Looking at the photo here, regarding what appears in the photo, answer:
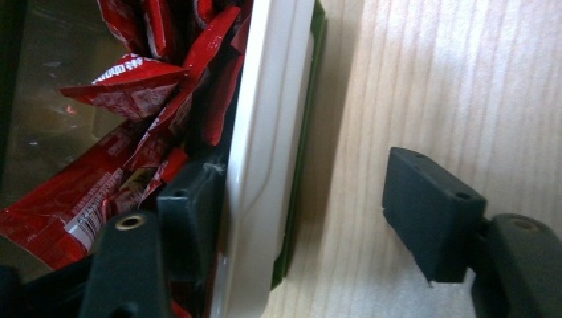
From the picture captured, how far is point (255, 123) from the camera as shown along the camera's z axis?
79 millimetres

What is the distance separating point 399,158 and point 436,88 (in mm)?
34

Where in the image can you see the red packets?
(131, 85)

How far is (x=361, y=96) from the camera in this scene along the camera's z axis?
12.7 centimetres

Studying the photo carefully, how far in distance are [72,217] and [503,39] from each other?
0.445 ft

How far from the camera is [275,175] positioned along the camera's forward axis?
81 mm

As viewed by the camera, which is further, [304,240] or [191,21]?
[304,240]

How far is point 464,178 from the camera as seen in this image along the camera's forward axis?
93 millimetres

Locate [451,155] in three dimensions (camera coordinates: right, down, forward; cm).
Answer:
(5.8, -0.1, 9.6)

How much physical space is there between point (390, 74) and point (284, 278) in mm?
115

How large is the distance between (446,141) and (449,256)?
4.5 cm

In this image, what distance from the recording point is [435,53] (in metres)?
0.103

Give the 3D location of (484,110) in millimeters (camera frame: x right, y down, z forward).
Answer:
(65, -15, 90)

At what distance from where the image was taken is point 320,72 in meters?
0.147

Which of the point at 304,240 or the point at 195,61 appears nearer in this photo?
the point at 195,61

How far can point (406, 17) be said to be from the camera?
4.44 inches

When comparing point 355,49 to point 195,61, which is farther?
point 355,49

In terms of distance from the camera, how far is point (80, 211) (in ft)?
0.255
